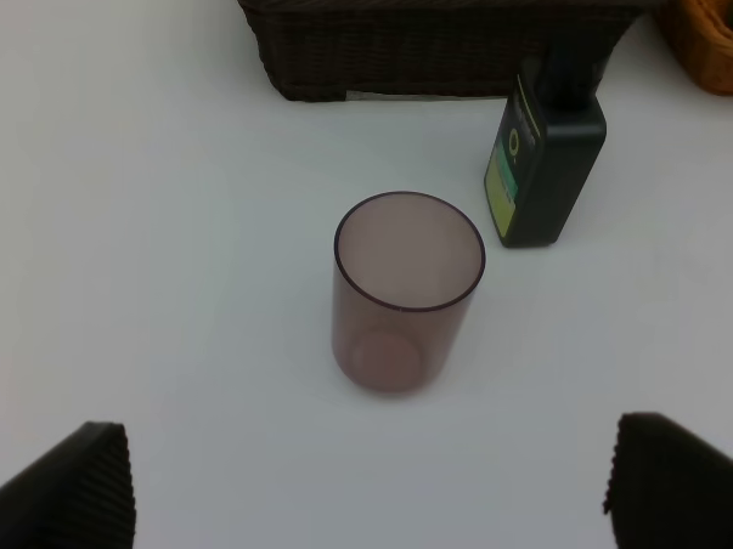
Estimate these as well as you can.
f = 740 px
left or right to line up w/ the dark green bottle @ (x=551, y=139)?
A. right
B. left

A. right

Do we move right or left to line up with the translucent mauve plastic cup?
A. left
B. right

B. right

How far to the side of the end effector does the dark basket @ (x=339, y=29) lie?

Left by 8 mm

To aim at the dark basket, must I shift up or down in what my camera sees?
A. down
B. up

B. up

